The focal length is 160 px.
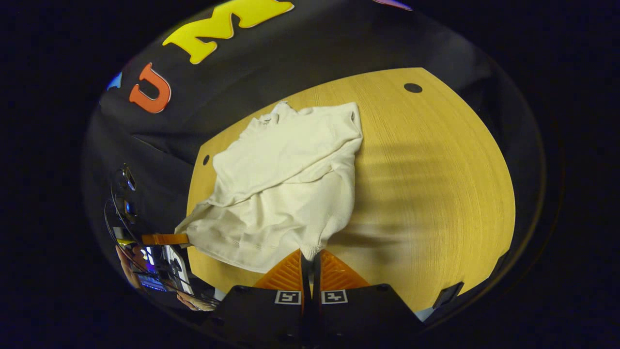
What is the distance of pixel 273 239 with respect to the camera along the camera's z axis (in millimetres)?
280

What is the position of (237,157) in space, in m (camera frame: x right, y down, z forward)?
(-0.228, -0.073, 0.436)

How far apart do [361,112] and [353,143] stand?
0.12 meters

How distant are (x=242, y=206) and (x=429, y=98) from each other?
1.988ft

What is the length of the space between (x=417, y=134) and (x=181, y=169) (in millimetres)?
1283

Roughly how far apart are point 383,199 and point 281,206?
0.20 metres

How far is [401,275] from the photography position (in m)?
0.18

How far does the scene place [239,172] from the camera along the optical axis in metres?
0.40

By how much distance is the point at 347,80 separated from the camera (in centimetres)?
41.2

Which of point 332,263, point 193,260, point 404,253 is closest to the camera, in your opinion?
point 332,263

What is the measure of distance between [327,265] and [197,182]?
73.3 centimetres

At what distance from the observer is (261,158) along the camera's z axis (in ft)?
1.26

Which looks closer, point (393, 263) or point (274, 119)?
point (393, 263)

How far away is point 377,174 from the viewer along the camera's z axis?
0.892 ft

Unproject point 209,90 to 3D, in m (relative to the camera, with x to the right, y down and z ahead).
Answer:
(-0.373, -0.363, 0.386)

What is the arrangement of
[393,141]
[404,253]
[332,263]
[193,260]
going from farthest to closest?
[193,260], [393,141], [404,253], [332,263]

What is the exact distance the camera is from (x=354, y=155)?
291 millimetres

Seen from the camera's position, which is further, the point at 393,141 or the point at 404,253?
the point at 393,141

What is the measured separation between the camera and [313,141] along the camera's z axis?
0.33m

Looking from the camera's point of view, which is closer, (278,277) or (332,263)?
(278,277)

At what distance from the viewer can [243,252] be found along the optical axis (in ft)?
0.94

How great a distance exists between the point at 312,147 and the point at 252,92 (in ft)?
1.21

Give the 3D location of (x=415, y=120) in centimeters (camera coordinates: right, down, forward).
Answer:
(24.5, -15.4, 27.9)
